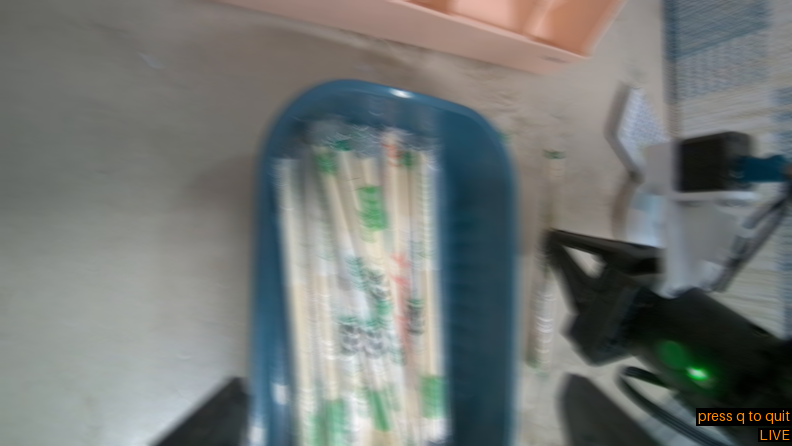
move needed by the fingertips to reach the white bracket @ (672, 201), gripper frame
right: 16.2 centimeters, then up: 0.4 centimeters, then forward: 11.8 centimeters
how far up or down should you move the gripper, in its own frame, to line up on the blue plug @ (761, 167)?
up: 2.7 centimeters
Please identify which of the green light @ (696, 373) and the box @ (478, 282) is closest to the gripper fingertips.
the box
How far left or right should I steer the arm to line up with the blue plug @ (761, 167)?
right: 20.0 centimeters
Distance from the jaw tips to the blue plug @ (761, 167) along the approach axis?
~11.1 centimeters
